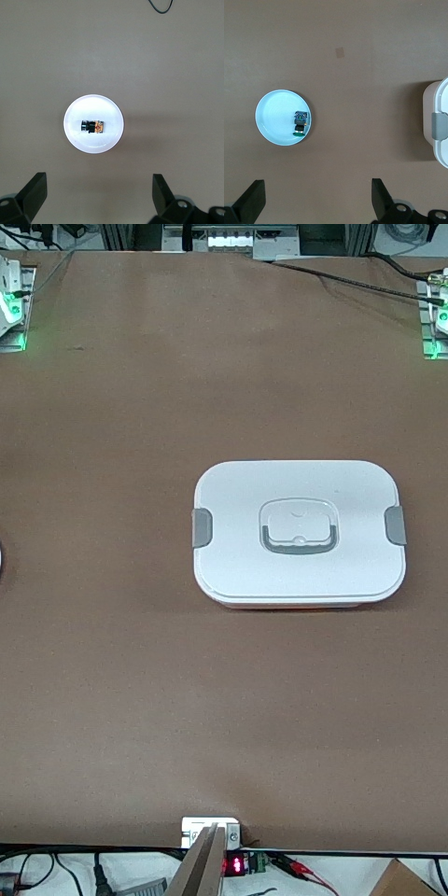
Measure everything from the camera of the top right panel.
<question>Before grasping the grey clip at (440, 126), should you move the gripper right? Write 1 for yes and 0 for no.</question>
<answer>1</answer>
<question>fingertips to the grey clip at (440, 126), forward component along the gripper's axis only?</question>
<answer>The gripper's remaining advance to be level with the grey clip at (440, 126) is 25.4 cm.</answer>
